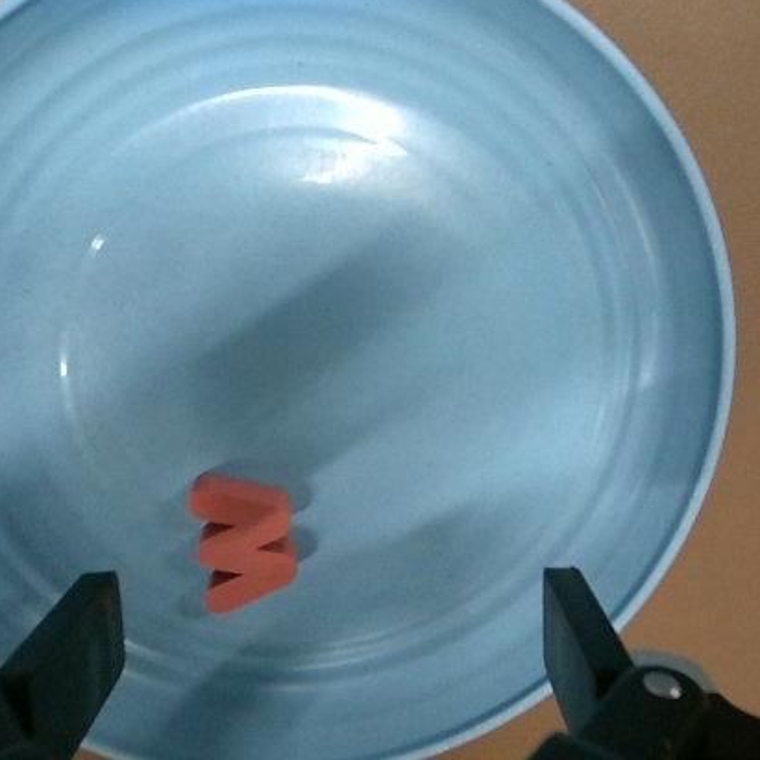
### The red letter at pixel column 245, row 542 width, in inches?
My estimate is 0.9 inches.

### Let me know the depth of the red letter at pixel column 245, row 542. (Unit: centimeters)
Looks like 17.7 centimeters.

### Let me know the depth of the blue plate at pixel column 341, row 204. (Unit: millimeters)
168 millimeters.

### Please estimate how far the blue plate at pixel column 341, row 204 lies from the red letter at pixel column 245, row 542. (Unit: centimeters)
I get 8.6 centimeters.

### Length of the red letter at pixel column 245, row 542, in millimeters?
close to 32 millimeters

